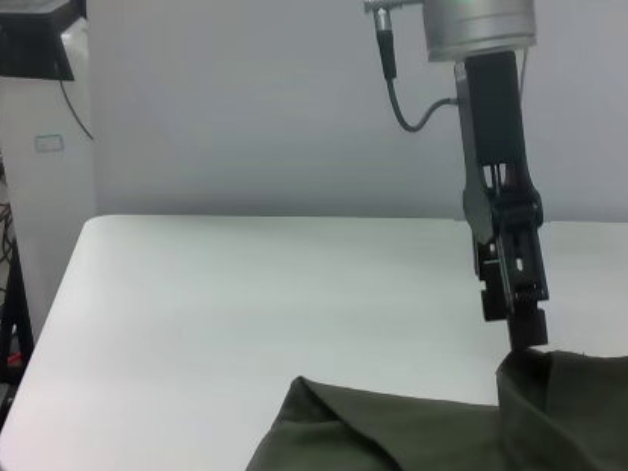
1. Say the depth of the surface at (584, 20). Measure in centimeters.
about 81.2cm
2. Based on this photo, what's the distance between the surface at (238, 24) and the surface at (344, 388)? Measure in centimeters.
about 38.5cm
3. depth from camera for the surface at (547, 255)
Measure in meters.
about 0.769m
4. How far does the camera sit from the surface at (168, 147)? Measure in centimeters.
about 81.7cm
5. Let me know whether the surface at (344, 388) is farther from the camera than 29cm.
yes
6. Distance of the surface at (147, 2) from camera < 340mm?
no
